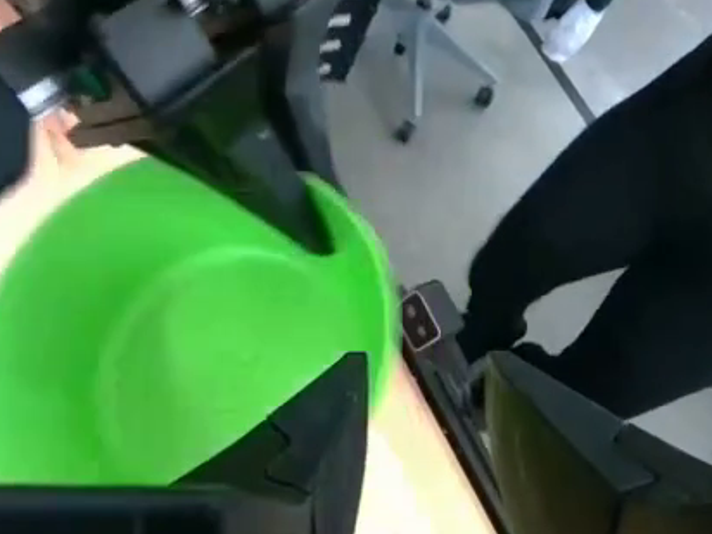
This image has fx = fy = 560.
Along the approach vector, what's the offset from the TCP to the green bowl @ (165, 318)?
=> About 0.090 m.
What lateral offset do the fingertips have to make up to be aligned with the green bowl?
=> Left by 0.089 m.
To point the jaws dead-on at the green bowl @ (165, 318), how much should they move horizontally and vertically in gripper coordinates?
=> Left by 0.089 m / down by 0.027 m.
